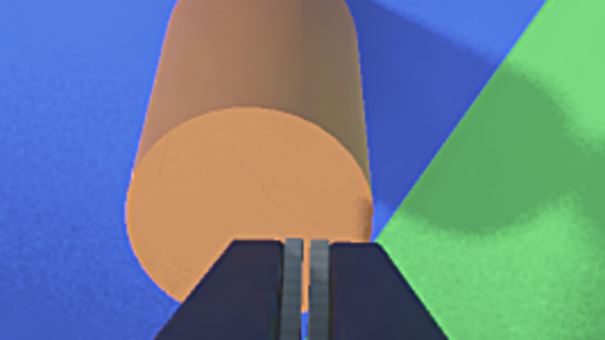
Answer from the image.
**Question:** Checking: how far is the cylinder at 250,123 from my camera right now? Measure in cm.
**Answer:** 16.2 cm

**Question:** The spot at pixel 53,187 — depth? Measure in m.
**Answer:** 0.230 m

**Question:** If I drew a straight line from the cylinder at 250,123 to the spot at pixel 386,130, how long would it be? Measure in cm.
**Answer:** 6.6 cm

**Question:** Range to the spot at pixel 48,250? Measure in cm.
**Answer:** 23.6 cm

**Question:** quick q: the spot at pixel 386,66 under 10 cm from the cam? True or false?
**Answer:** False

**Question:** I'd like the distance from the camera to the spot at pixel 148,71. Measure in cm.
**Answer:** 21.9 cm

